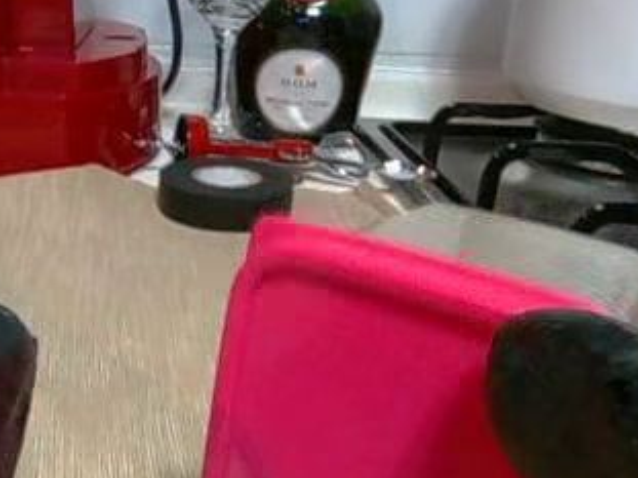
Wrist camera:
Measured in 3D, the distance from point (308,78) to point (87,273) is 26 cm.
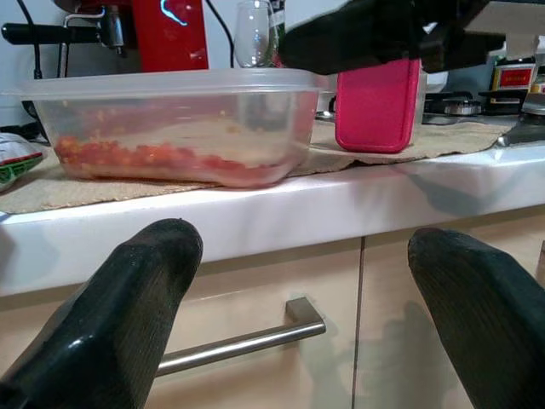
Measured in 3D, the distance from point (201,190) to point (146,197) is 3 cm.
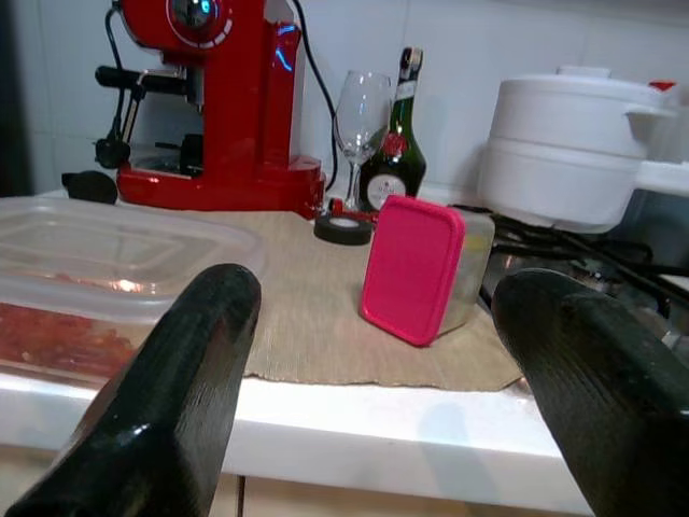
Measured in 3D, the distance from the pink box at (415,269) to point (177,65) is 44 cm.
